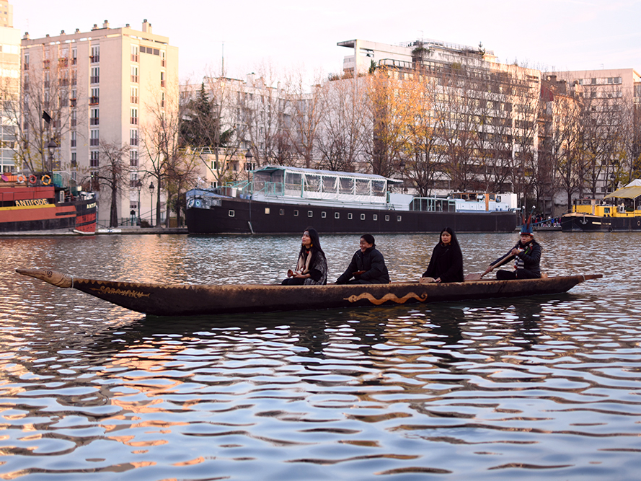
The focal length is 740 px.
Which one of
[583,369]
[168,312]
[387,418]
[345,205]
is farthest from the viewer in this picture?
[345,205]

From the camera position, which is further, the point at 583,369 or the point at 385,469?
the point at 583,369

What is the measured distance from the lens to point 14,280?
18161mm

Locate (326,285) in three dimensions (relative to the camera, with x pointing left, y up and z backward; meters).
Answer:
(-0.11, -0.77, -12.60)

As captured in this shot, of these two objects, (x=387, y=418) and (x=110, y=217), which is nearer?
(x=387, y=418)

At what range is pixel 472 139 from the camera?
67.1 meters

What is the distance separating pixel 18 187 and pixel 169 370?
4133cm

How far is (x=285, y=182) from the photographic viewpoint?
53.9 meters

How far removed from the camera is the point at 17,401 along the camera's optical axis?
22.8 ft

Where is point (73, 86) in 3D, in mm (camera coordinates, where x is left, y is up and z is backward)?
(24939, 15560, -74467)

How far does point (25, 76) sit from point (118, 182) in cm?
1313

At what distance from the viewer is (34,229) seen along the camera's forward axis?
1811 inches

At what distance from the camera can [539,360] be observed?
29.3 ft

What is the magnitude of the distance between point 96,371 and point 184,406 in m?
1.98

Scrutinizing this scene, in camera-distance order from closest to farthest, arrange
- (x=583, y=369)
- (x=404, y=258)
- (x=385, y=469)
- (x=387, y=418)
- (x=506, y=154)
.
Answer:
1. (x=385, y=469)
2. (x=387, y=418)
3. (x=583, y=369)
4. (x=404, y=258)
5. (x=506, y=154)

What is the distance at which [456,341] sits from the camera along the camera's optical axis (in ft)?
33.7

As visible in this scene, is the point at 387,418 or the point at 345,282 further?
the point at 345,282

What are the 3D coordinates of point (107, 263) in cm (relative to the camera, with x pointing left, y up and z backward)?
(662, -72, -2300)

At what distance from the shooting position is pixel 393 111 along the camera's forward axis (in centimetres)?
6181

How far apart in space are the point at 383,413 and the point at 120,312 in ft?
24.7

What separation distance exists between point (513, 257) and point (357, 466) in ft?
37.5

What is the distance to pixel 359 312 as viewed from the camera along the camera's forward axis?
42.3 ft

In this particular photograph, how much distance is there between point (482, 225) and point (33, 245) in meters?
41.2
